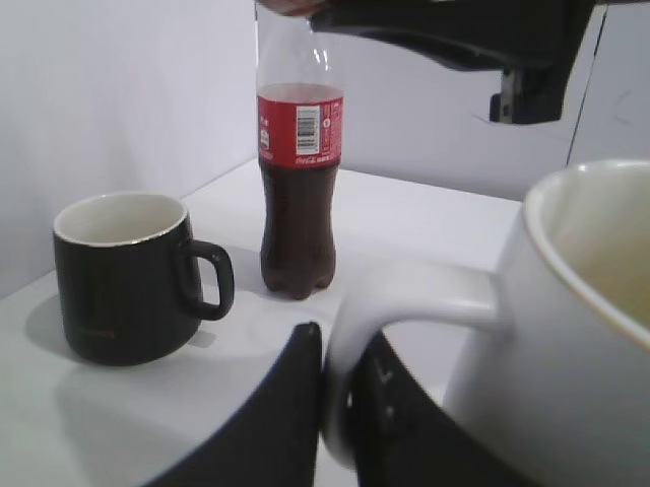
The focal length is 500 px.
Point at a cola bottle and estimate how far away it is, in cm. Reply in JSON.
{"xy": [300, 194], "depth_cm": 36.3}
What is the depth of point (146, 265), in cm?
30.4
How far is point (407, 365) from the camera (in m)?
0.34
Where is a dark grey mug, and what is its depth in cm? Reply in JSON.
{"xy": [127, 275], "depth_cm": 30.0}
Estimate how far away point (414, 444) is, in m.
0.07
